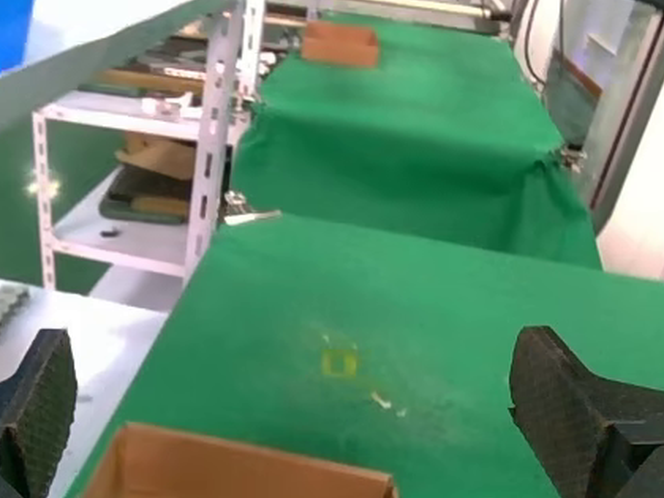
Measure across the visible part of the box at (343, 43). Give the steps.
Real span ~ 17.5 cm
Edge pixels: (303, 39), (379, 48)
Span in pixels = sqrt((379 - 303)**2 + (48 - 39)**2) = 77 px
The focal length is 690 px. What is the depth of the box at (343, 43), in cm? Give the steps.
Depth = focal length * real span / span in pixels = 690 * 17.5 / 77 = 156.8 cm
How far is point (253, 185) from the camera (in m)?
1.346
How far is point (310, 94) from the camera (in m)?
1.336
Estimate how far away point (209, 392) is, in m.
0.561
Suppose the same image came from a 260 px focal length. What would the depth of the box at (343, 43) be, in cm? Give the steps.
Depth = focal length * real span / span in pixels = 260 * 17.5 / 77 = 59.1 cm
